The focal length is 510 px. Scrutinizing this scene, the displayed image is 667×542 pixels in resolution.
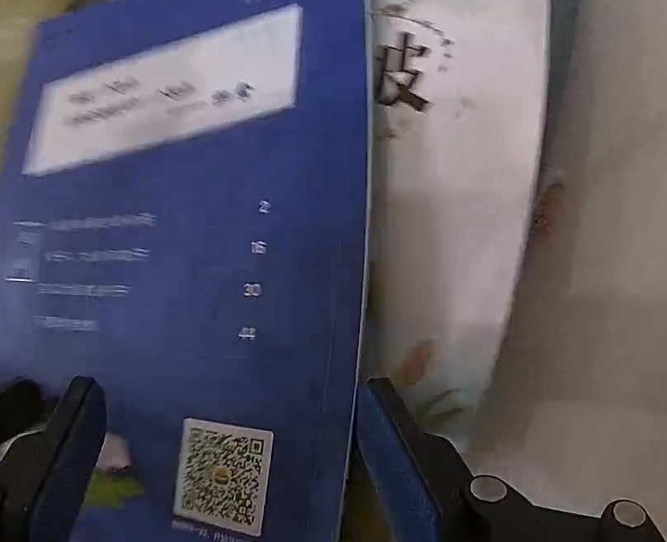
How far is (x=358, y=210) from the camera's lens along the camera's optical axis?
124 millimetres

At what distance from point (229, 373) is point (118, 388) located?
3.8 centimetres

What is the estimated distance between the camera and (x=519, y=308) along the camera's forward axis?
11.5 centimetres

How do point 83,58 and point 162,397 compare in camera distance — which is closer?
point 162,397

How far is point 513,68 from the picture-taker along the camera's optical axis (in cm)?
11.9

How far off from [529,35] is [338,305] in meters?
0.088

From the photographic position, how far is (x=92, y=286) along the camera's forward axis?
14.7 cm

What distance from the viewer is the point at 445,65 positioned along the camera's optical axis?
125 millimetres

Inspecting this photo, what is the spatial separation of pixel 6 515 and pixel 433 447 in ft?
0.241

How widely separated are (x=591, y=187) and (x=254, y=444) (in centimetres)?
10.2

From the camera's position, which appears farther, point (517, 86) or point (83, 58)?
point (83, 58)

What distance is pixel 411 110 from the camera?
126 millimetres

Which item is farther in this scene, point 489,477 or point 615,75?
point 615,75

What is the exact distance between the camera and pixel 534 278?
115 millimetres

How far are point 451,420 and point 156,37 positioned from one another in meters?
0.156

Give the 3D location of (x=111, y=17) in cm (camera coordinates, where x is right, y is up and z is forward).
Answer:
(-8.5, 10.3, 17.3)

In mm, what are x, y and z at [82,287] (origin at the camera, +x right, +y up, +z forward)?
(-79, -6, 149)

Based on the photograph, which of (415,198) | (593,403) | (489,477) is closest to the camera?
(489,477)

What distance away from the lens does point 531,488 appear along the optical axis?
3.99 inches

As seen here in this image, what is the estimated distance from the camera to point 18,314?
0.157 meters

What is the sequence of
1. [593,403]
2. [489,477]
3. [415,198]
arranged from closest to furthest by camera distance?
[489,477] → [593,403] → [415,198]

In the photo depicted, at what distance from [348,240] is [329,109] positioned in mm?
37

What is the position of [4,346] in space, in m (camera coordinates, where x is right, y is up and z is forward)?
(-0.118, -0.029, 0.156)
